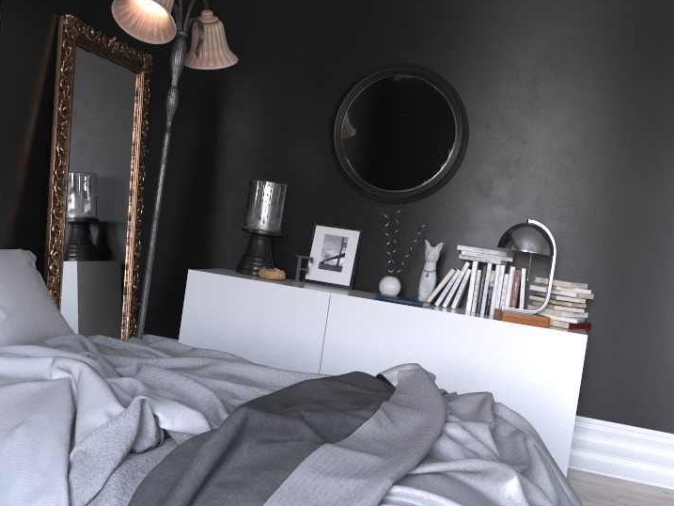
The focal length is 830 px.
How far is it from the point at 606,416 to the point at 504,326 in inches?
41.7

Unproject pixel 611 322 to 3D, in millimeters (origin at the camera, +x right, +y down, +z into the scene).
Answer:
(1697, 427, 5182)

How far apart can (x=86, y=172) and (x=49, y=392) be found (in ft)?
9.04

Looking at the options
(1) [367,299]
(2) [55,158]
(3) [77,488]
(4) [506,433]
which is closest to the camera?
(3) [77,488]

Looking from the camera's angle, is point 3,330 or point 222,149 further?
point 222,149

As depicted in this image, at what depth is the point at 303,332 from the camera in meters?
4.99

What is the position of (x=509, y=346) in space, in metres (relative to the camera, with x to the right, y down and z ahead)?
(0.97, 0.52, 4.69)

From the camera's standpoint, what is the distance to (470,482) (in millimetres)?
2276

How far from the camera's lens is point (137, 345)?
320cm

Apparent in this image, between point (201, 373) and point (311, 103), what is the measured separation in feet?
10.4

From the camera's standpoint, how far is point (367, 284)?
18.2ft

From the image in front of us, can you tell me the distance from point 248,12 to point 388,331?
2.49 metres

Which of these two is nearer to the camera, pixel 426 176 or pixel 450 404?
pixel 450 404

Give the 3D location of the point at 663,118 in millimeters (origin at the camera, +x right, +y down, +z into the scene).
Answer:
(1992, -825, 5115)

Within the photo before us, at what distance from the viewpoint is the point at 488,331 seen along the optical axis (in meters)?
4.72

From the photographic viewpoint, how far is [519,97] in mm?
5328

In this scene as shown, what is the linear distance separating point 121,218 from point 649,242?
10.6ft

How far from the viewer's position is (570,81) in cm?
525

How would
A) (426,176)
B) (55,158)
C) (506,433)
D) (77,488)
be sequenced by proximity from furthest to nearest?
(426,176), (55,158), (506,433), (77,488)

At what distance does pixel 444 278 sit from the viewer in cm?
507

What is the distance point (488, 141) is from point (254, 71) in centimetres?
169

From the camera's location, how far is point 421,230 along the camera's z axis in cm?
547

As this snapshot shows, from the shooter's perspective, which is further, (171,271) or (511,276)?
(171,271)
